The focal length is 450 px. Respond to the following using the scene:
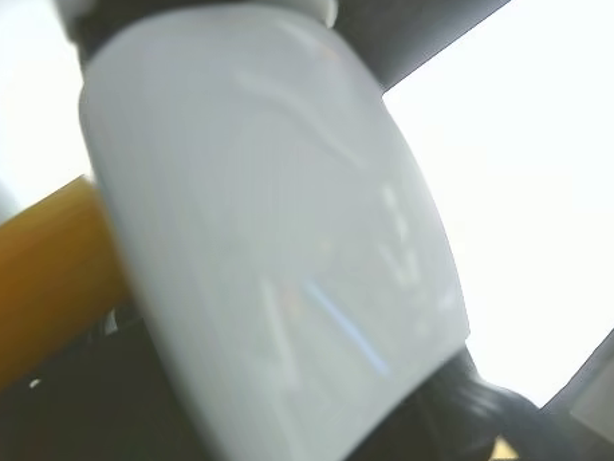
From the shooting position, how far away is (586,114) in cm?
44.5

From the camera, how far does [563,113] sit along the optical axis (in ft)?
1.41

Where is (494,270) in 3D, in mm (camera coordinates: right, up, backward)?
(199, -42, -462)

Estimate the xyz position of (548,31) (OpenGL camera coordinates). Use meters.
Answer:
(0.213, 0.176, -0.379)

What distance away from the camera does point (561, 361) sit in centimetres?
59.9

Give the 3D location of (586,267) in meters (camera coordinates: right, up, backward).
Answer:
(0.360, -0.047, -0.545)

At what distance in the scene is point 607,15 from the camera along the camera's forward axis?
15.87 inches

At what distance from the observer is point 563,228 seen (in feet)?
1.63

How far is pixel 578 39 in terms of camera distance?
1.307ft

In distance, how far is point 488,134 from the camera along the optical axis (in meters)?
0.40

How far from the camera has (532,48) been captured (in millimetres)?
379

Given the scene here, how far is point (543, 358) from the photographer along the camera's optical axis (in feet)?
1.87
